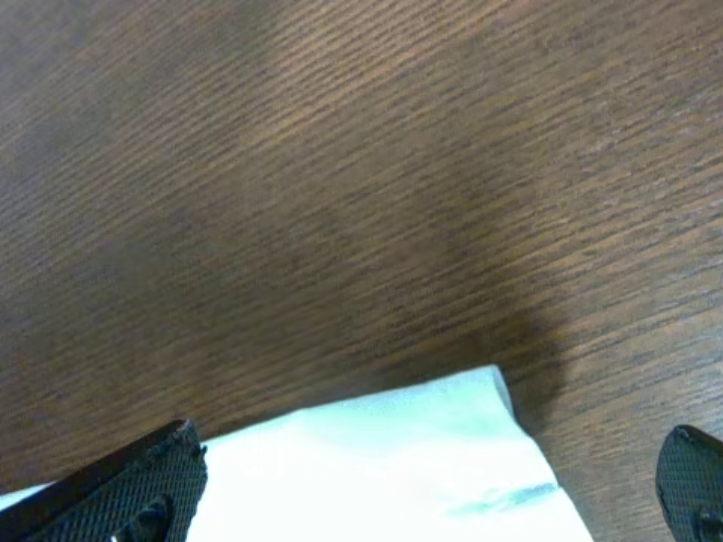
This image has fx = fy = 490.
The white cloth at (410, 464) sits five centimetres from the gripper's fingertips.
